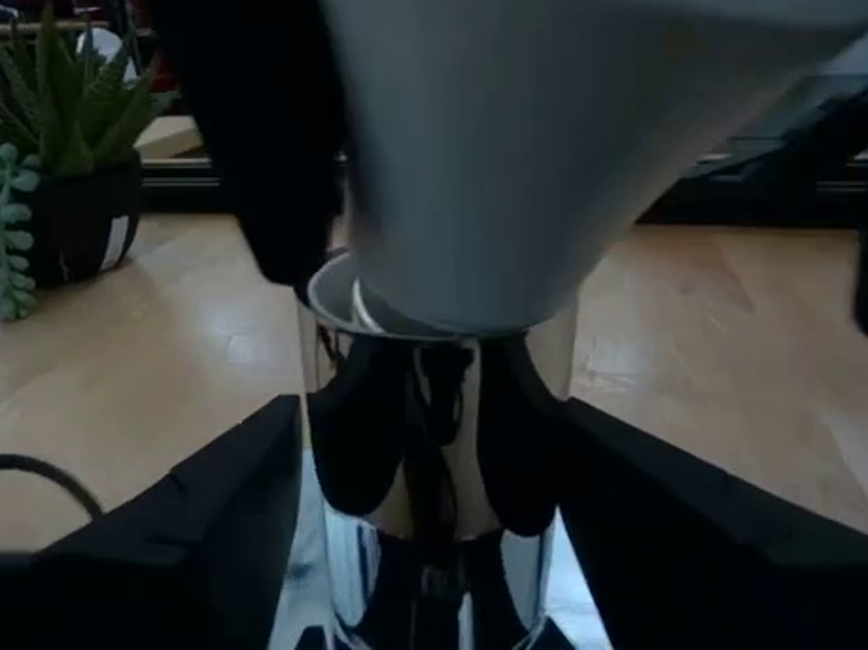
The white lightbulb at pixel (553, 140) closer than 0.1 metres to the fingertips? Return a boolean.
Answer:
True
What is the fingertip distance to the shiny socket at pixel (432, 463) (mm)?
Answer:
31 millimetres.
